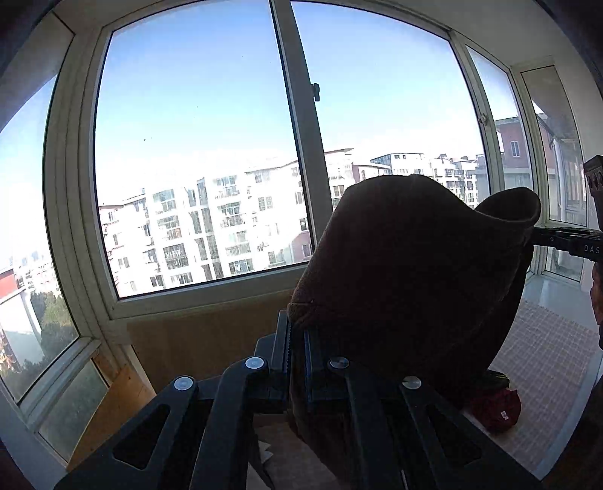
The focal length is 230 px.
### camera to the wooden board at <204, 347> distance pls
A rough figure will do. Say it as you would aloud.
Twenty inches.

### Which is closer: point <229, 311>, point <352, 267>?
Point <352, 267>.

### Of point <189, 230> and point <416, 315>, which one is farther from the camera?
Point <189, 230>.

### The dark brown fleece garment at <411, 271> is how far from the camera? A rough figure will do. Say it as you would aloud.
Four inches.

### Compute the depth of point <426, 181> in camera coordinates. A rough figure will do. Say it as you would aloud.
Four inches.

### How much distance lies between the dark brown fleece garment at <411, 271> and point <229, 311>, point to point? A rough figure will do. Say it as you would aloud.
Nineteen inches.

